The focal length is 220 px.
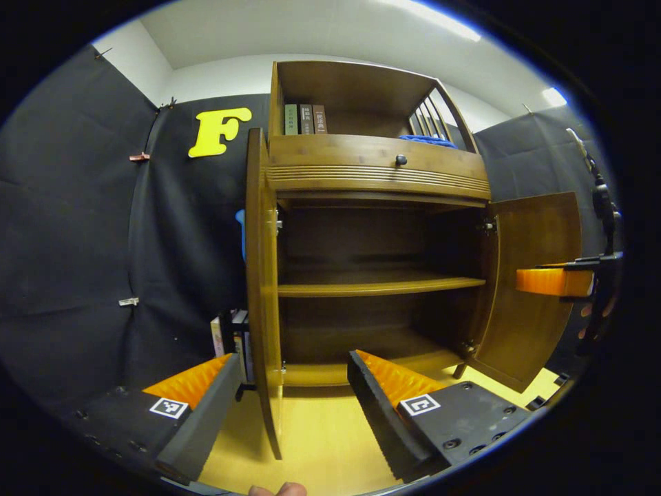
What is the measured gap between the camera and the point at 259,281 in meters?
0.156

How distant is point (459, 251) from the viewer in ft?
2.055

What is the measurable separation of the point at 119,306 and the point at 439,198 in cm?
114.2

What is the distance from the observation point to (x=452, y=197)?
466 mm

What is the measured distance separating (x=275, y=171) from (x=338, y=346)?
25.54 inches

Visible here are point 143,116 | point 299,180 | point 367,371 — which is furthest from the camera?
point 143,116

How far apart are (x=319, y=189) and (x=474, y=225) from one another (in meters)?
0.460

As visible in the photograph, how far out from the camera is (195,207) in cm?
77.2

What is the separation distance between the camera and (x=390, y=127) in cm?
84.9

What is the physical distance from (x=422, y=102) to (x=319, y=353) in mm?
1174

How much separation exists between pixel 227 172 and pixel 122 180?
474 mm

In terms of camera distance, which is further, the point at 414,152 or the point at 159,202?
the point at 159,202

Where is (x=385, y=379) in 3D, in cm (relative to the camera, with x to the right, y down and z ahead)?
(3.5, 8.2, 10.1)

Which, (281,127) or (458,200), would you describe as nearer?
(458,200)

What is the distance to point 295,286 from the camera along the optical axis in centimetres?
45.4

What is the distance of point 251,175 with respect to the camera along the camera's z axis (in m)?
0.148

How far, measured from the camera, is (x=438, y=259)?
77.3 centimetres

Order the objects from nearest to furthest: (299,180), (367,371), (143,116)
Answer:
1. (367,371)
2. (299,180)
3. (143,116)

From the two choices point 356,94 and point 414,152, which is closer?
point 414,152

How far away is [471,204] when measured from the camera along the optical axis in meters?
0.470

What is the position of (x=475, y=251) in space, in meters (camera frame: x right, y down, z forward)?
(0.424, 0.010, 0.539)

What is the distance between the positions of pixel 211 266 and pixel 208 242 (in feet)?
0.376

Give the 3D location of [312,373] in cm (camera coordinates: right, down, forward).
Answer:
(-3.3, 39.3, 52.1)
